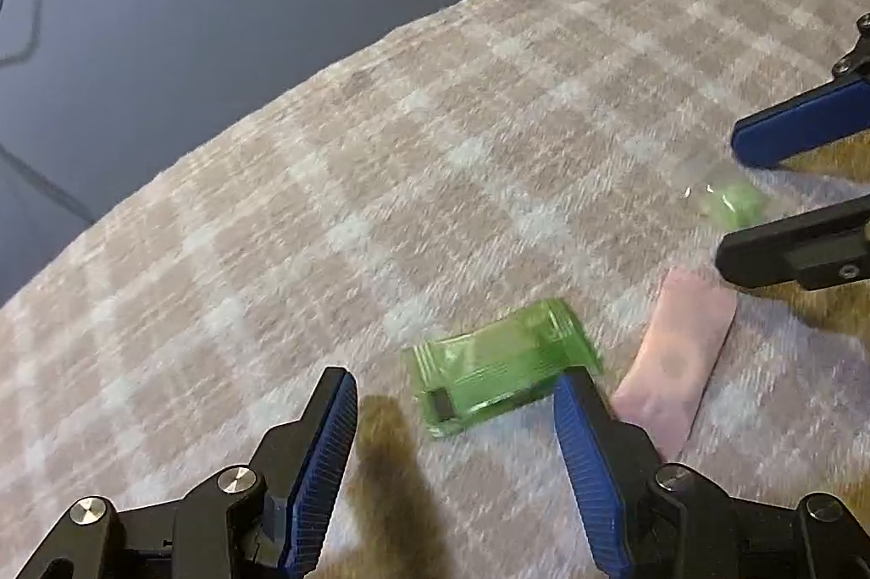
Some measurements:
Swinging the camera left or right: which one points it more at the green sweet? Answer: Right.
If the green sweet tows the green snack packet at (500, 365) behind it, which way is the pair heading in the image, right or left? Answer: Right.
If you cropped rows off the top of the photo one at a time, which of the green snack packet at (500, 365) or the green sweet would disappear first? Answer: The green sweet.
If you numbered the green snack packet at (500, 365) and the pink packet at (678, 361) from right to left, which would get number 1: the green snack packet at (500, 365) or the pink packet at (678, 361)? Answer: The pink packet.
